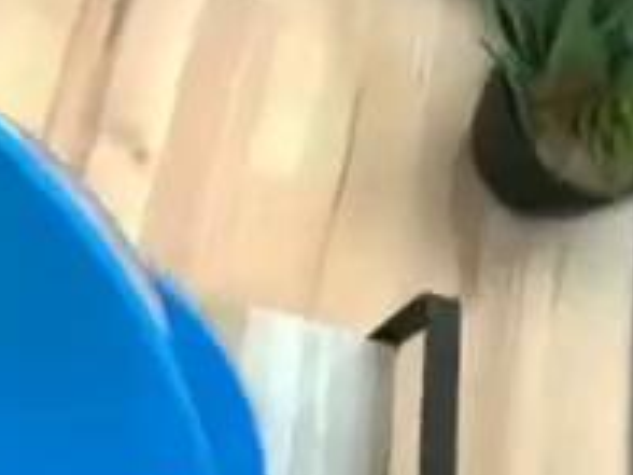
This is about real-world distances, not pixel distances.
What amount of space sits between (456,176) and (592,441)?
0.514ft

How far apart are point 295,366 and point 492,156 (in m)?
0.297

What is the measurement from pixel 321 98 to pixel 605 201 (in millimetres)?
157

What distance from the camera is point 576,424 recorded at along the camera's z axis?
55.6 centimetres

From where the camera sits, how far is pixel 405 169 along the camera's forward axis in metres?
0.581

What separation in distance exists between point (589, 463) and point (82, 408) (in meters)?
0.459

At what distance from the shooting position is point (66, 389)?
0.130 meters

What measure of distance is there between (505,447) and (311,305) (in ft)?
0.391

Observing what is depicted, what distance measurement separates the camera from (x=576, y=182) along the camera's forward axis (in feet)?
1.858

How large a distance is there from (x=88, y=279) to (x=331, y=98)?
463 mm

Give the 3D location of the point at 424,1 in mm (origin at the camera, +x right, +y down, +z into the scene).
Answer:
(59, -135, 650)

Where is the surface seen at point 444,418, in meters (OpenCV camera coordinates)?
(0.034, 0.051, 0.297)

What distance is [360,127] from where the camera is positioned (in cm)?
58.0

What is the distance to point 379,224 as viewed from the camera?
0.555m

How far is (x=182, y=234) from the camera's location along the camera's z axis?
1.631 feet

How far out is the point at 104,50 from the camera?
0.526 m

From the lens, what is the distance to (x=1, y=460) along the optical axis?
132 mm

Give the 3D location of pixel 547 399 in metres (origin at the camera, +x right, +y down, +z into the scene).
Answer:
(0.115, 0.084, 0.555)
